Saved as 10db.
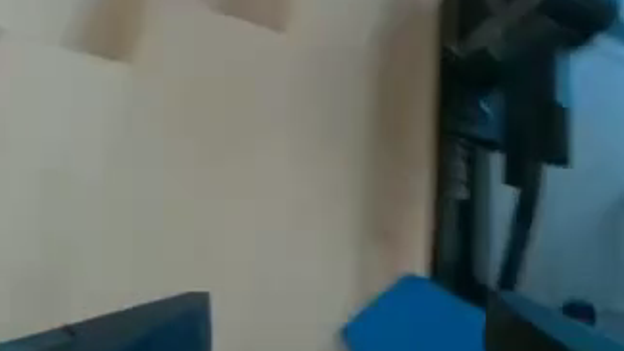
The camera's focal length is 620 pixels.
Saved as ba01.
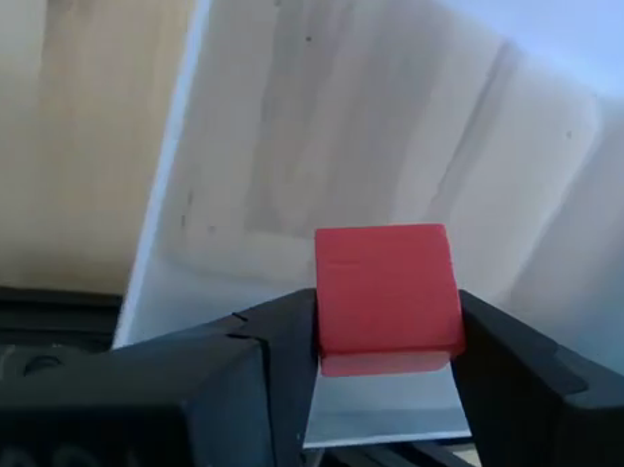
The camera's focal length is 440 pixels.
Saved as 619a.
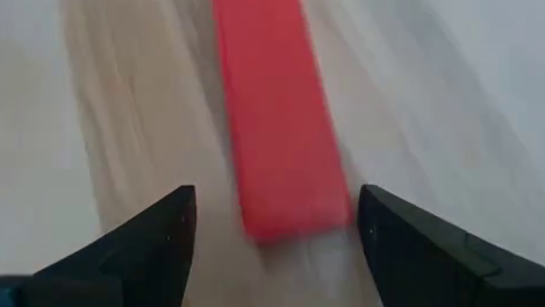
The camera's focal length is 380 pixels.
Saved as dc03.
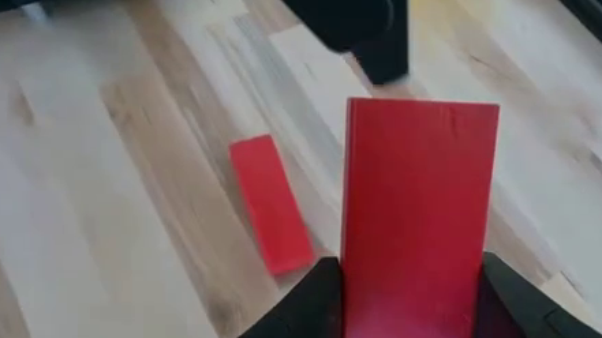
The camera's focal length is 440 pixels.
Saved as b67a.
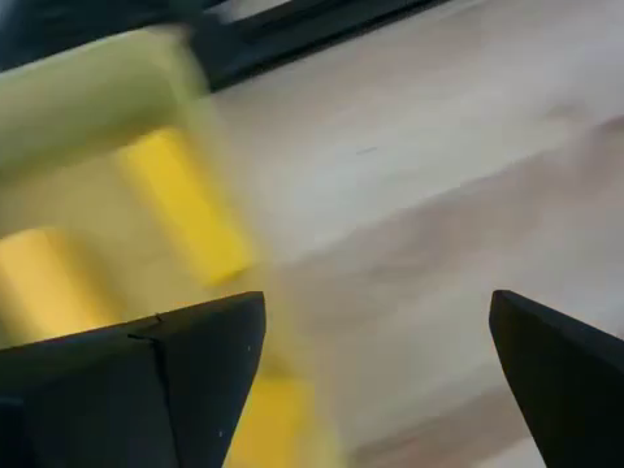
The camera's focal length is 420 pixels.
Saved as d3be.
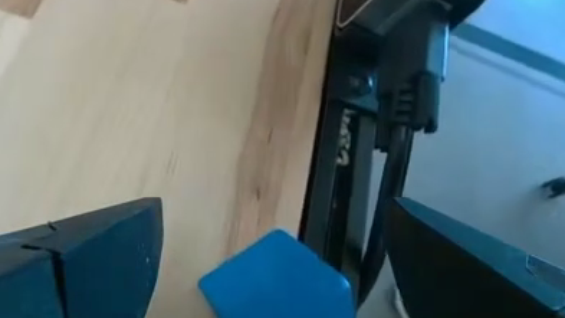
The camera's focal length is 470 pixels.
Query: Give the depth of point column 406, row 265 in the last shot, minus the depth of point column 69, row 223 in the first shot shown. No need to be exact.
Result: -6 cm
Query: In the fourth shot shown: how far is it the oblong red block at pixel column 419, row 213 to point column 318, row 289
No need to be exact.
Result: 3 cm
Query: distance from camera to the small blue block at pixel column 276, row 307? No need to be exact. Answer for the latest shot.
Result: 13 cm
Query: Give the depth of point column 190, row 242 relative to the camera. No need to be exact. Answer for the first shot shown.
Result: 17 cm
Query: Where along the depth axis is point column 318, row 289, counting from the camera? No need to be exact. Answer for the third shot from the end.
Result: 8 cm
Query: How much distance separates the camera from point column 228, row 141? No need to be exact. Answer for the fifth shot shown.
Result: 22 cm
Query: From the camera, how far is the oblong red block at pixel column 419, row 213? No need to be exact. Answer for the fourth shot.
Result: 9 cm
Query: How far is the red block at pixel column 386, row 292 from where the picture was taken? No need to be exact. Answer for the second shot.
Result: 9 cm
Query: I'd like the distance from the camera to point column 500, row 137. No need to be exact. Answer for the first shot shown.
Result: 21 cm
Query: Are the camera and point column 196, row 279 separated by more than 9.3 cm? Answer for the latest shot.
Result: Yep
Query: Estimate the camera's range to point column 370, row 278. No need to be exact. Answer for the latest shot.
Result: 15 cm
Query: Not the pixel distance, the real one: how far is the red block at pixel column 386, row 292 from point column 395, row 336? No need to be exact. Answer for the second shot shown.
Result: 1 cm
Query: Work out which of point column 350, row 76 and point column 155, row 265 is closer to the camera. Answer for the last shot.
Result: Point column 155, row 265
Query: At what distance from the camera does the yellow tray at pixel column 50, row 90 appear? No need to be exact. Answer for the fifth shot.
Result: 16 cm
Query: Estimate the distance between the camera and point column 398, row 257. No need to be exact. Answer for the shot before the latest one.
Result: 21 cm
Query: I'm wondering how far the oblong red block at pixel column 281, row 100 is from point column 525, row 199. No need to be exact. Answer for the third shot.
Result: 8 cm
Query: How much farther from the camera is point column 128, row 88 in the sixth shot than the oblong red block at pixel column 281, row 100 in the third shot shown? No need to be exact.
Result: 3 cm
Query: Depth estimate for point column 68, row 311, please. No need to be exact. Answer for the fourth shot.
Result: 26 cm
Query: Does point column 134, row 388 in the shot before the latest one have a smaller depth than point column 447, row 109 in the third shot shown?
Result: Yep
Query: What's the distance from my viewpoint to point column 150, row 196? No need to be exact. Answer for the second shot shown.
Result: 14 cm
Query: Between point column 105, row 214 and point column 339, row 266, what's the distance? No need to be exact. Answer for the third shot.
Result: 8 cm
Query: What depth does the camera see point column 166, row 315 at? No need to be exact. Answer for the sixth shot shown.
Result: 13 cm
